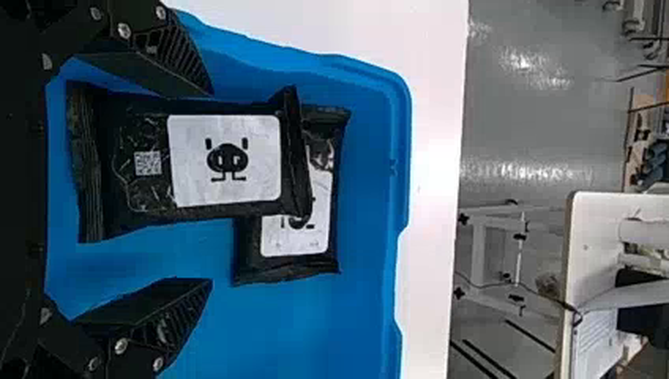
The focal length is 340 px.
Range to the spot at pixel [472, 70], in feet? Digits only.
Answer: 5.9
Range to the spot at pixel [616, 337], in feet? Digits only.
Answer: 3.7
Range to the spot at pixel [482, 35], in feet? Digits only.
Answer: 6.0
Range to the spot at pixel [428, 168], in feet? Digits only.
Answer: 1.3
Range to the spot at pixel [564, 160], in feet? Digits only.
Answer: 8.6
